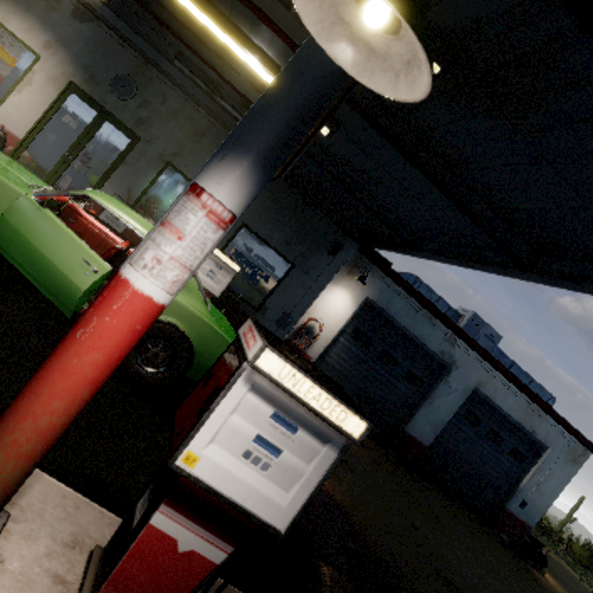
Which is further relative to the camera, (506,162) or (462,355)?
(462,355)

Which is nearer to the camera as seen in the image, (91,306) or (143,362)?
(91,306)

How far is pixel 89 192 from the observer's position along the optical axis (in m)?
6.40

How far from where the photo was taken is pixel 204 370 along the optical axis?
668cm

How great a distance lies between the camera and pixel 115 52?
12.4m

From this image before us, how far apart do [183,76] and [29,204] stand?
7.79 meters

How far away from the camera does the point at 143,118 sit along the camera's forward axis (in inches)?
500

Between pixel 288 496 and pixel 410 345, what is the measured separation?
1387 cm

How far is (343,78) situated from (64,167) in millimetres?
11792

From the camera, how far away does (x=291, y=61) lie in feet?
7.96

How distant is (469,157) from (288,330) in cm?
900

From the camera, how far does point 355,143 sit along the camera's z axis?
8050mm

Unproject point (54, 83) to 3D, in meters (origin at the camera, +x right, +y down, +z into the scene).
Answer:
(-5.45, -4.83, 12.24)

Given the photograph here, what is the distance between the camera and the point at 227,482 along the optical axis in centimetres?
251

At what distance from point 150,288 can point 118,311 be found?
0.17 metres

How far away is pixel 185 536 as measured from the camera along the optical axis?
260cm

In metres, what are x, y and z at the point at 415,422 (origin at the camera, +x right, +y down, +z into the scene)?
(3.65, 3.82, 16.28)

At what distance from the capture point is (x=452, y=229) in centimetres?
834

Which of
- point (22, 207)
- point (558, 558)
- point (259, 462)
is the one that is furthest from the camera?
point (558, 558)

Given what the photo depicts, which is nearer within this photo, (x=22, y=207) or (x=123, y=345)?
(x=123, y=345)

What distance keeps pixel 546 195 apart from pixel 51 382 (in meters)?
4.77

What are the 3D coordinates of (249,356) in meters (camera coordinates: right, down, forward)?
(-0.21, 0.28, 2.48)

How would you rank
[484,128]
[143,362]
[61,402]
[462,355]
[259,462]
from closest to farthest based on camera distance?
1. [61,402]
2. [259,462]
3. [484,128]
4. [143,362]
5. [462,355]
